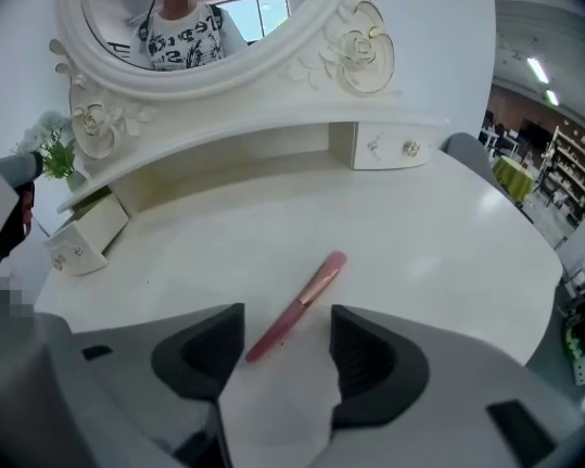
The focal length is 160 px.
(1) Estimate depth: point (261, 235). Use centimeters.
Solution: Approximately 17.2 cm.
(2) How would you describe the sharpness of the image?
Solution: The image is somewhat soft, with blurring most noticeable towards the edges.
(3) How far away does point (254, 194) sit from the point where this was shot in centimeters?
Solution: Approximately 22.1 cm.
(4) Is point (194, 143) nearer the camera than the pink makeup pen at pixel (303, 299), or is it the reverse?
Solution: The pink makeup pen at pixel (303, 299).
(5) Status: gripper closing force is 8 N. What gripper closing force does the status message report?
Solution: 8 N
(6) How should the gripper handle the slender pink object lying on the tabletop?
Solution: Grip it gently around the middle
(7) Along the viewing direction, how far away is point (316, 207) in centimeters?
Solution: Approximately 19.2 cm.
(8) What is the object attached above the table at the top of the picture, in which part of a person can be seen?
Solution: A mirror with a white frame
